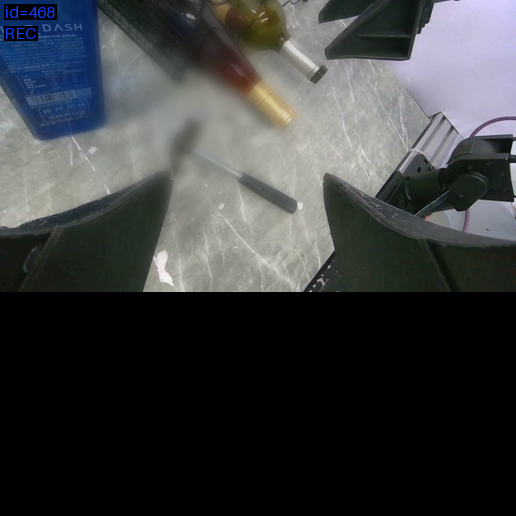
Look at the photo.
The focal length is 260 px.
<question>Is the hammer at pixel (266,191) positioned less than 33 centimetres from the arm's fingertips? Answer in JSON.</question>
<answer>{"value": true}</answer>
